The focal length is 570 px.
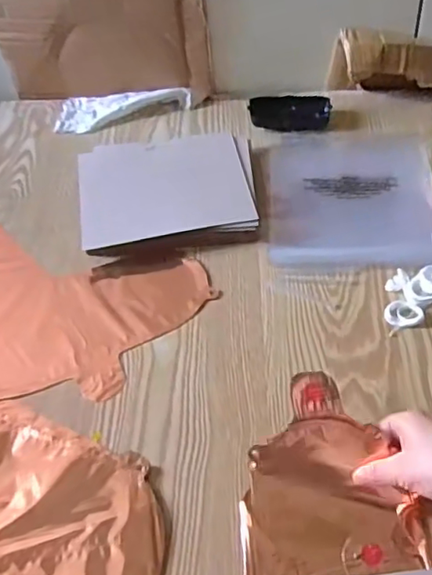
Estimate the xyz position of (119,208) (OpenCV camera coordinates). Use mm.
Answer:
(-109, -91, 673)

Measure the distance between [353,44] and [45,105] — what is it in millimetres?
447

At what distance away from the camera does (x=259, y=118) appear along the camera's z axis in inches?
30.28

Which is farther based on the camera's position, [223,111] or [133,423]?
[223,111]

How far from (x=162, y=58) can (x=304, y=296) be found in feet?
1.43

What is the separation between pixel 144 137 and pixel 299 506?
0.54 metres

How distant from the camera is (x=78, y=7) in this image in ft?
2.55

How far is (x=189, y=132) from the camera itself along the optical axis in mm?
785

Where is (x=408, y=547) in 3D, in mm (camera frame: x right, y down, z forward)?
(148, 199, 415)

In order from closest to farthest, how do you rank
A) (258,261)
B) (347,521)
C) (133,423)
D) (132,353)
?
(347,521)
(133,423)
(132,353)
(258,261)

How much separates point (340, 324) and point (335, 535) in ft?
0.68

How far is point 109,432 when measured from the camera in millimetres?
512

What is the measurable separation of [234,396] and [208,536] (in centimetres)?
12.3

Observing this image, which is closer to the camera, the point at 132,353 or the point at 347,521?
the point at 347,521

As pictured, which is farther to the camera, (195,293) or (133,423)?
(195,293)

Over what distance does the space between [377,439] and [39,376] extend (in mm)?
322

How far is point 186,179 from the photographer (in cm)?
69.6

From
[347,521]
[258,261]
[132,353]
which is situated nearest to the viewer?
[347,521]

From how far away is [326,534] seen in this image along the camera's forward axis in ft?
1.40

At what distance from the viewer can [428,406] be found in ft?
1.61

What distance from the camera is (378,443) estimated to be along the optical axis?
42.3 centimetres

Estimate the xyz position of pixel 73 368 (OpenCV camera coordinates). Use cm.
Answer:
(-13.5, 7.8, 56.3)

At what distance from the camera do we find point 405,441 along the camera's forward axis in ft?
1.33
